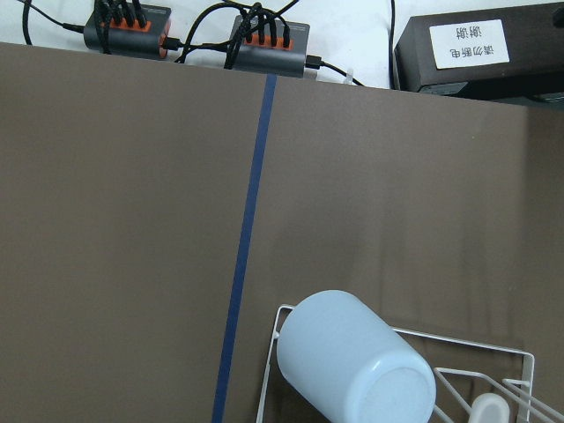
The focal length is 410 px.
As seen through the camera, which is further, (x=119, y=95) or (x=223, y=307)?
(x=119, y=95)

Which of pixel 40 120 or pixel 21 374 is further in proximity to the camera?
pixel 40 120

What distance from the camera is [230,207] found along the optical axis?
0.386 m

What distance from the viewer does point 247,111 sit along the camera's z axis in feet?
1.306

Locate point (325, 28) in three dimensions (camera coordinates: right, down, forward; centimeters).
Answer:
(5.4, -23.1, 51.8)

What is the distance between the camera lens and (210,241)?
38.2cm

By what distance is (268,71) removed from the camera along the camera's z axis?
1.613ft

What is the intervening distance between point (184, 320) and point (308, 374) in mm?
172

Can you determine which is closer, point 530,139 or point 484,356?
point 484,356

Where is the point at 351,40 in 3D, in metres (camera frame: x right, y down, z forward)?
(0.086, -0.215, 0.516)

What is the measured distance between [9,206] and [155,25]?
266 mm

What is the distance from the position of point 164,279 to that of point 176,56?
289 mm

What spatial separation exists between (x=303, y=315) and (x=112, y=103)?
0.933ft

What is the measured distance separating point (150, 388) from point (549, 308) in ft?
1.213

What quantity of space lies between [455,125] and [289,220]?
0.607ft

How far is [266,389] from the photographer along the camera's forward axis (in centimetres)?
36.3

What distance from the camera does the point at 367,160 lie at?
1.282 feet

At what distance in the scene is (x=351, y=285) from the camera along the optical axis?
376 millimetres

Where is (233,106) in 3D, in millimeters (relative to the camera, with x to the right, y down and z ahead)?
(-49, -102, 399)

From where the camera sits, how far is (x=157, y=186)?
1.279ft

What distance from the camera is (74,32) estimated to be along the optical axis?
514 mm
